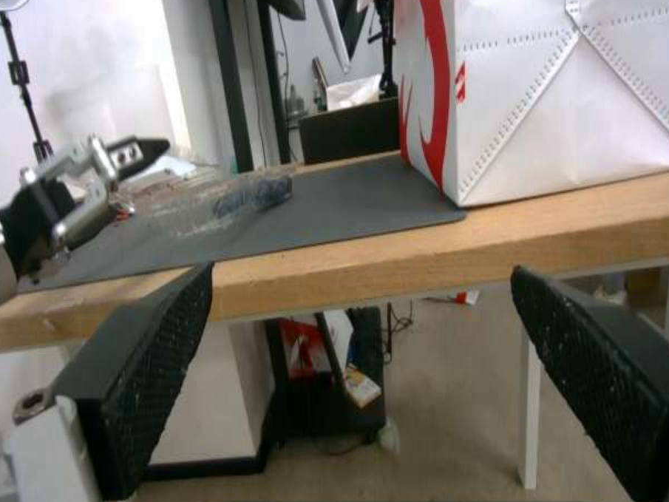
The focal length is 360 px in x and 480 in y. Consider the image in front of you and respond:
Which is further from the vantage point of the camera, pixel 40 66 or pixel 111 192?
pixel 40 66

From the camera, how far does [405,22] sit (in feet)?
1.439

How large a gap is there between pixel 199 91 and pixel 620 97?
100.4 centimetres

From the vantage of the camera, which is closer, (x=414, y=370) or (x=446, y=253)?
(x=446, y=253)

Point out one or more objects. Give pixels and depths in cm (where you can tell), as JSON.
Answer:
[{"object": "container", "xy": [233, 197]}, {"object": "bag", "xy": [552, 86], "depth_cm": 28.8}]

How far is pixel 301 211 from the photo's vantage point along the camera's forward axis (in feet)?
1.405

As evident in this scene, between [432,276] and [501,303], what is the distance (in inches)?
68.18

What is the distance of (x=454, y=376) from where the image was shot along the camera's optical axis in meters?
1.407

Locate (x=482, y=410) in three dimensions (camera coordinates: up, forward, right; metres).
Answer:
(-0.421, 1.243, 0.519)

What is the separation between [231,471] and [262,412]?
17.4 cm

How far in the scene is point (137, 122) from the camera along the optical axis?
2.964 feet

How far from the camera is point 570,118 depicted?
0.294m

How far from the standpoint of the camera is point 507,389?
130.5 centimetres

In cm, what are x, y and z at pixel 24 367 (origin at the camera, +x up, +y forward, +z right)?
(-30.0, 120.9, -107.0)

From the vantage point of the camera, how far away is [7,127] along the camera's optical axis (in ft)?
3.196

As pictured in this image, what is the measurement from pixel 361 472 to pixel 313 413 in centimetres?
25.0

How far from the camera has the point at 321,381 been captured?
1.392 meters

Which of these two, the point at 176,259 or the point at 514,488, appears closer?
the point at 176,259
